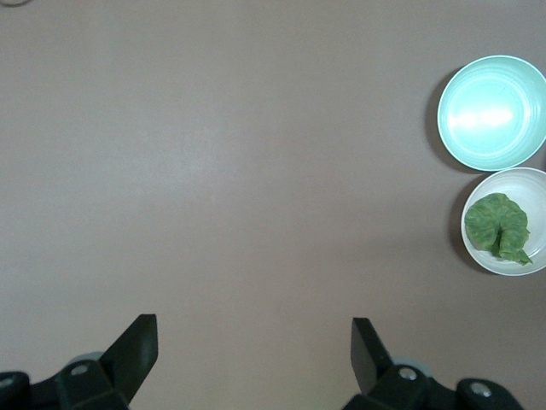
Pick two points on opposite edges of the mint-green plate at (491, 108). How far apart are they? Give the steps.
Physical span: about 19.9 cm
Edges: (491, 55), (491, 170)
Apparent span = 170 - 55 = 115 px
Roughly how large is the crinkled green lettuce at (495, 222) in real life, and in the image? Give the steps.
Physical span: about 11.7 cm
Edges: (493, 193), (499, 257)
Apparent span = sqrt((499 - 493)^2 + (257 - 193)^2) = 64 px
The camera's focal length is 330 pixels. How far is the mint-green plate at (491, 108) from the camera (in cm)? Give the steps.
Depth = focal length * physical span / apparent span = 330 * 19.9 / 115 = 57.1 cm
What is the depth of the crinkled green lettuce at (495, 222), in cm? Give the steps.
Depth = focal length * physical span / apparent span = 330 * 11.7 / 64 = 60.3 cm
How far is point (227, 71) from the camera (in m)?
0.612
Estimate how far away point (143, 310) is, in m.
0.666
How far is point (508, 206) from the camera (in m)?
0.597
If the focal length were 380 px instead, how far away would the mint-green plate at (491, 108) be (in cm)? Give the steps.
Depth = focal length * physical span / apparent span = 380 * 19.9 / 115 = 65.8 cm
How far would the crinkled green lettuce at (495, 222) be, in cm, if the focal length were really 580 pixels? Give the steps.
Depth = focal length * physical span / apparent span = 580 * 11.7 / 64 = 106.0 cm
